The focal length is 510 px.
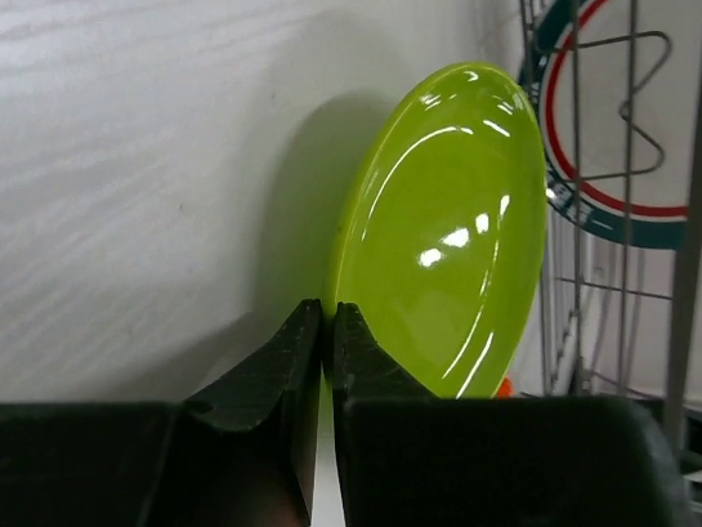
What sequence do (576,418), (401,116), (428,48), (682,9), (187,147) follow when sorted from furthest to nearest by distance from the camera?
(682,9)
(428,48)
(401,116)
(187,147)
(576,418)

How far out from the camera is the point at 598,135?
1.016 feet

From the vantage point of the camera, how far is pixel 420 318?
201mm

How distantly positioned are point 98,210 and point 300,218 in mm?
66

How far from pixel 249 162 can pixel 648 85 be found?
266 mm

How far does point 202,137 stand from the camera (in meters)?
0.120

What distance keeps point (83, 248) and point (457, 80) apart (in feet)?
0.418

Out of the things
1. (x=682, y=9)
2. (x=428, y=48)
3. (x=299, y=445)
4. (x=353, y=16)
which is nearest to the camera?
(x=299, y=445)

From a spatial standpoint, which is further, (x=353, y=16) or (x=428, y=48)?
(x=428, y=48)

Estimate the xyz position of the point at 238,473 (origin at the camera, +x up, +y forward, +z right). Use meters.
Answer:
(-0.021, 0.051, -0.011)

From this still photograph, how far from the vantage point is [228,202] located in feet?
0.422

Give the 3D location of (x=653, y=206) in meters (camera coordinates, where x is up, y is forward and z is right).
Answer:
(0.037, 0.329, 0.198)

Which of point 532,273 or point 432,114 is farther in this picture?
point 532,273

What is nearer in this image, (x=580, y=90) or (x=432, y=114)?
(x=432, y=114)

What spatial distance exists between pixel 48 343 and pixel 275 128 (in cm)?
8.0

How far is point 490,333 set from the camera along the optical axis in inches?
9.29

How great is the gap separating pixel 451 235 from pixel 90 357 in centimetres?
14.8

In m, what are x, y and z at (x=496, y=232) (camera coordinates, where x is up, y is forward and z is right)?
(0.014, 0.232, 0.067)

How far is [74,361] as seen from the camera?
0.097 m

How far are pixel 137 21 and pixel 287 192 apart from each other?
0.061 metres

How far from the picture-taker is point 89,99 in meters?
0.095

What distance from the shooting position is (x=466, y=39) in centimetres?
26.0

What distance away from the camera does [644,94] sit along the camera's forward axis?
0.294 meters
